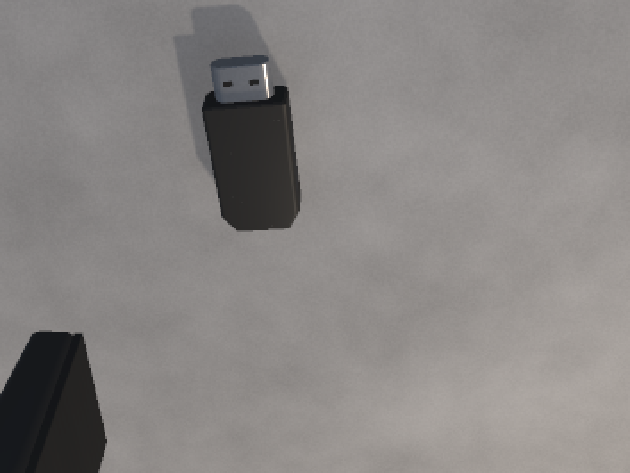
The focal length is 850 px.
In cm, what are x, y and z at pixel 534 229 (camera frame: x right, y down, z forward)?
(6.6, -0.2, 25.5)

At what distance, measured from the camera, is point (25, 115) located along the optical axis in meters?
0.240

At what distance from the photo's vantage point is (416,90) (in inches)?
9.11

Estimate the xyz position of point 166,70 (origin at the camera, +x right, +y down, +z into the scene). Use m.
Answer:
(-0.040, -0.045, 0.231)

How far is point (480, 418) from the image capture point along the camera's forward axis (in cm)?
30.2

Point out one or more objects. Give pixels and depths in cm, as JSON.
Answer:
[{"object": "plug", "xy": [252, 145], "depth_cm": 23.0}]

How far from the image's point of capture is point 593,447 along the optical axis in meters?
0.308

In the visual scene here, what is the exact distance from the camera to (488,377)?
290mm

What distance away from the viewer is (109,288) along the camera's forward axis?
27.4 cm

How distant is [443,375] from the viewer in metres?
0.291

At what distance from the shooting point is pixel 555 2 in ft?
0.711
